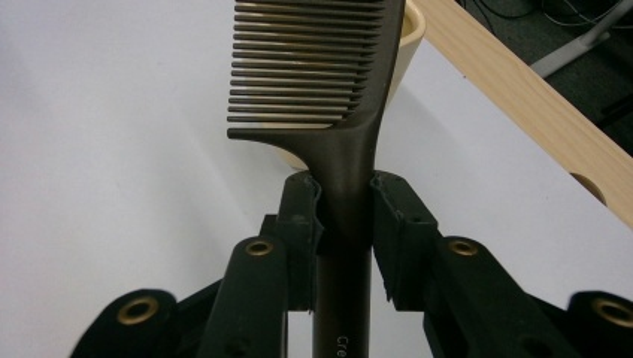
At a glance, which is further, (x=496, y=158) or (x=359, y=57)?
(x=496, y=158)

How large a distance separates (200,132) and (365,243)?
193 millimetres

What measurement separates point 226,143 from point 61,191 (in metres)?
0.12

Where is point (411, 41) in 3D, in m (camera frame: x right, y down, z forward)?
(0.047, -0.069, 0.161)

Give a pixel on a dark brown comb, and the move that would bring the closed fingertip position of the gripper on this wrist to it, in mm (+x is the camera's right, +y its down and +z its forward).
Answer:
[314, 67], offset (-9, -40, -14)

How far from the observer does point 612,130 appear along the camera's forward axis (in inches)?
44.05

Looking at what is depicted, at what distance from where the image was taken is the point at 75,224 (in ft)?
0.70

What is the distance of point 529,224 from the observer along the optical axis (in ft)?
0.80

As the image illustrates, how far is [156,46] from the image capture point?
0.28 meters

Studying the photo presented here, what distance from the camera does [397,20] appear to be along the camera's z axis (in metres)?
0.10

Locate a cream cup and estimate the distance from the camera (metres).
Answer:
[409, 45], 0.163 metres

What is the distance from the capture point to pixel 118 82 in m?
0.26

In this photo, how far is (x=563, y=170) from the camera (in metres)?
0.26

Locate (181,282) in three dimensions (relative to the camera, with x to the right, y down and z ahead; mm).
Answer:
(-85, 66, 205)

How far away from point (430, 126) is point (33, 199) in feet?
0.97

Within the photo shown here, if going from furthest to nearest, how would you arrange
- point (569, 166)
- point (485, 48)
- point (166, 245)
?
1. point (485, 48)
2. point (569, 166)
3. point (166, 245)

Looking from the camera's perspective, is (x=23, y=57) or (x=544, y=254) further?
(x=23, y=57)

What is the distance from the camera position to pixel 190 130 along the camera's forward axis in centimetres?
24.9

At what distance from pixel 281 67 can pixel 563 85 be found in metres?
1.51
